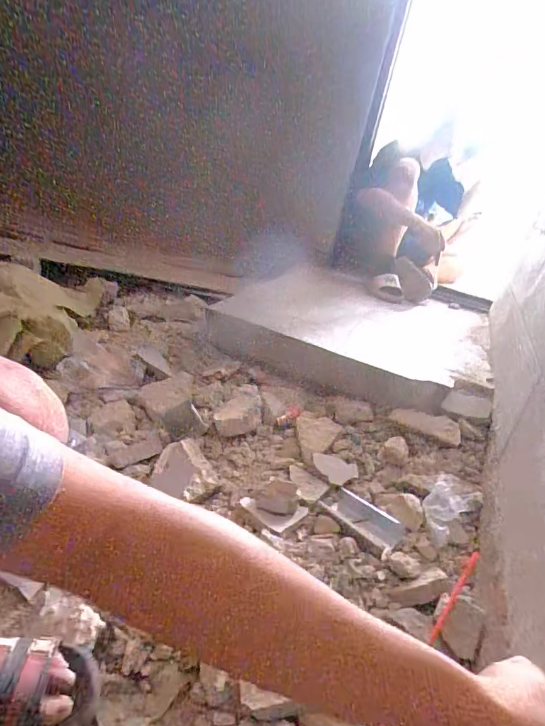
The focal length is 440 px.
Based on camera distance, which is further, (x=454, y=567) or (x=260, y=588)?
(x=454, y=567)

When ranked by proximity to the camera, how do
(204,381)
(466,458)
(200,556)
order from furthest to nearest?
(204,381) → (466,458) → (200,556)

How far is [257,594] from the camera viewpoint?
0.252m

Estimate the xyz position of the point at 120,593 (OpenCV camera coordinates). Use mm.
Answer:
(-83, 126, 243)

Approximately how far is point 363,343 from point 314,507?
59.6 centimetres

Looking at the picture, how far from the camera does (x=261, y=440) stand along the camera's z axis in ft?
3.247

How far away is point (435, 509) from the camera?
0.848m

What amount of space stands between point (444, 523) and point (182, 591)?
0.707 m

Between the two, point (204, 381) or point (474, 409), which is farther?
point (204, 381)

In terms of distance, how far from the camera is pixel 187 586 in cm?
24.6

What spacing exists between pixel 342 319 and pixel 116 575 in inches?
40.89

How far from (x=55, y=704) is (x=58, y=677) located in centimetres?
2.6

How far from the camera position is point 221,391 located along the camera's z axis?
1.129 m

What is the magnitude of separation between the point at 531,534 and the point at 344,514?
12.96 inches

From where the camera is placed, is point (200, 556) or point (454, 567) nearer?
point (200, 556)

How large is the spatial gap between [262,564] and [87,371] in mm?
935

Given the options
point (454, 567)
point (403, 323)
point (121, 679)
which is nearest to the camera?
point (121, 679)

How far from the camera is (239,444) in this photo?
0.982 m

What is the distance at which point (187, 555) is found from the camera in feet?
0.788

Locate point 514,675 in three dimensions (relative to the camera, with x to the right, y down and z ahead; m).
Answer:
(0.159, 0.206, 0.292)

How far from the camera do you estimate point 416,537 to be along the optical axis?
2.674 feet

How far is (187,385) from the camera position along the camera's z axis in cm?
115.3

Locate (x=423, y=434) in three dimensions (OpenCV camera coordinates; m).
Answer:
(0.342, 0.161, 1.002)
